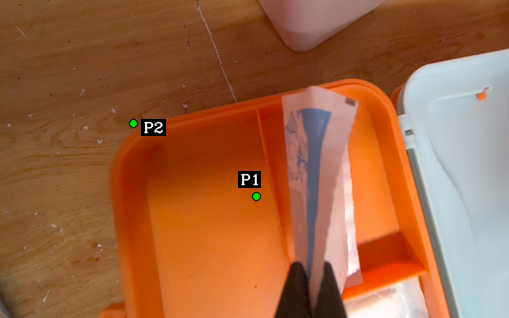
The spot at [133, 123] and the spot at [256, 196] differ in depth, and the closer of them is the spot at [256, 196].
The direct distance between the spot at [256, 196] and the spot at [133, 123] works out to 169 mm.
